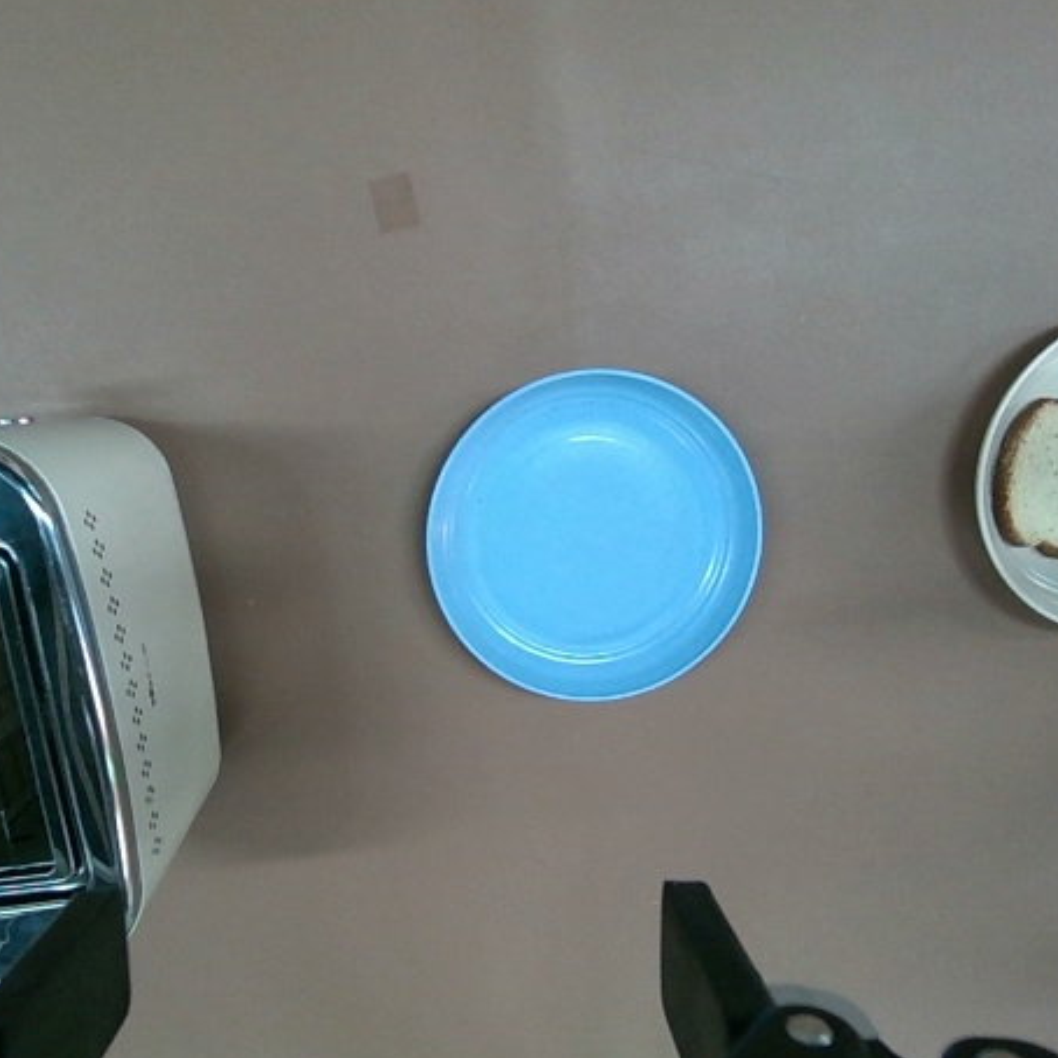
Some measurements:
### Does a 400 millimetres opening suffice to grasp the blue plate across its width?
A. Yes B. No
A

